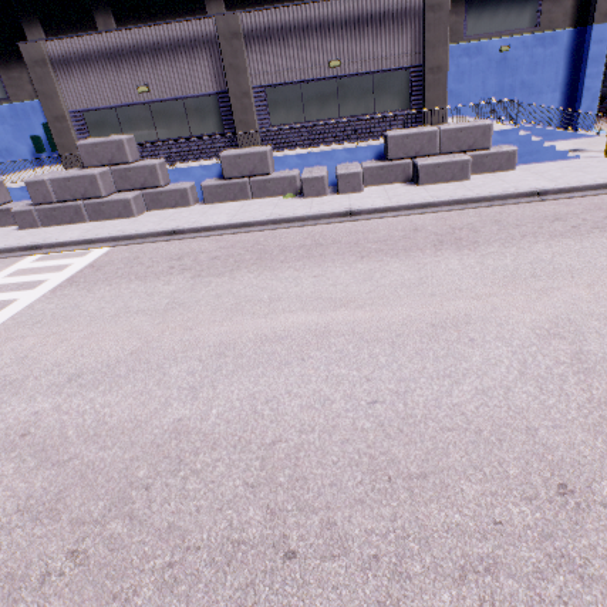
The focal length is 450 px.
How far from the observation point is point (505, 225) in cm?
1263

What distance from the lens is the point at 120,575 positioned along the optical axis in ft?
13.2

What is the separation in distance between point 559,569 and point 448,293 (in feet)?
19.7

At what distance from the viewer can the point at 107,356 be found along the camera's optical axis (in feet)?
27.4

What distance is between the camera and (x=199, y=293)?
10.8 meters

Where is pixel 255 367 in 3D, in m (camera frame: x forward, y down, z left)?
(7.26, 1.06, 0.76)

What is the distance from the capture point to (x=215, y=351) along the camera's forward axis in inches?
313

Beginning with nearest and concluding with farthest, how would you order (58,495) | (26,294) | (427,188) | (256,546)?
(256,546), (58,495), (26,294), (427,188)

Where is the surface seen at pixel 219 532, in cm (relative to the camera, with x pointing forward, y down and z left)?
(432, 229, 83)

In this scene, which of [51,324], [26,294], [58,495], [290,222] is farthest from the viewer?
[290,222]

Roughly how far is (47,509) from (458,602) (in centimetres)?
441

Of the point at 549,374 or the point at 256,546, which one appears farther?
the point at 549,374

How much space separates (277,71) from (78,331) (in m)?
14.8

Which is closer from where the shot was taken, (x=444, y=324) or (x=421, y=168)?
(x=444, y=324)

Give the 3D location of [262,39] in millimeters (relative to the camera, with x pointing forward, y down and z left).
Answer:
(19643, -10283, 1563)

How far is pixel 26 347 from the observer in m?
9.18

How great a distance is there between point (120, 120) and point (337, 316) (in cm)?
1727

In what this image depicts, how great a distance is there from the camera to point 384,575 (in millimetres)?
3641

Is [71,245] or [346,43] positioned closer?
[71,245]

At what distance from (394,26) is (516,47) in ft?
36.7

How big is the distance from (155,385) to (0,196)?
1770 cm

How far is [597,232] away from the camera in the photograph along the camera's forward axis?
11123mm

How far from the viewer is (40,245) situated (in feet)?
54.5
